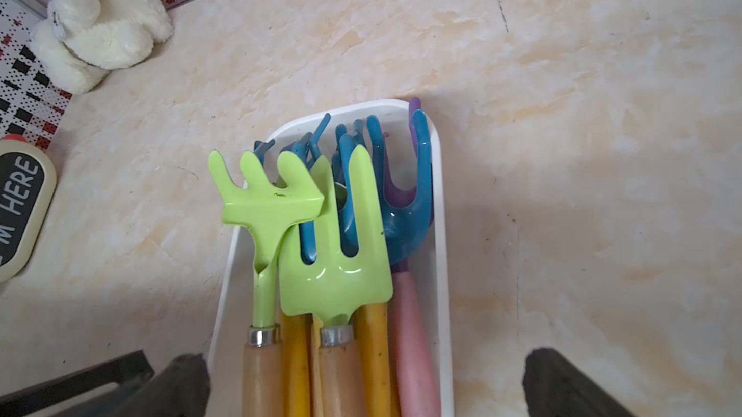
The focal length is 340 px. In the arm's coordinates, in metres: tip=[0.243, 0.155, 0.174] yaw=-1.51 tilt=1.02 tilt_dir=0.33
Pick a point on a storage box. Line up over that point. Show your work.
Storage box: pixel (439, 254)
Where the gripper would land: (441, 383)
Gap right in the image ≈ 0.006 m
Gap up in the image ≈ 0.062 m
Image right, in the arm's axes = (cos(yaw), sin(yaw)) = (cos(-1.51), sin(-1.51)) = (0.061, -0.998)
Image up, in the arm's axes = (-sin(yaw), cos(yaw)) = (0.998, 0.061)
Move = gap right × image right + gap up × image up = 0.006 × (0.061, -0.998) + 0.062 × (0.998, 0.061) = (0.062, -0.002) m
Target = tip + move = (0.243, 0.155) + (0.062, -0.002) = (0.305, 0.153) m
Distance to move = √(0.062² + (-0.002)²) = 0.062 m
Lined up before moving (within 0.02 m)? 0.062 ≥ 0.02, so no
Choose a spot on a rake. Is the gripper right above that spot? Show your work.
Rake: pixel (266, 200)
Where the gripper would land: (441, 383)
Gap right in the image ≈ -0.093 m
Gap up in the image ≈ 0.095 m
Image right, in the arm's axes = (cos(yaw), sin(yaw)) = (cos(-1.51), sin(-1.51)) = (0.061, -0.998)
Image up, in the arm's axes = (-sin(yaw), cos(yaw)) = (0.998, 0.061)
Move = gap right × image right + gap up × image up = -0.093 × (0.061, -0.998) + 0.095 × (0.998, 0.061) = (0.089, 0.099) m
Target = tip + move = (0.243, 0.155) + (0.089, 0.099) = (0.332, 0.254) m
Distance to move = √(0.089² + 0.099²) = 0.133 m
Lined up (within 0.02 m)? 0.133 ≥ 0.02, so no
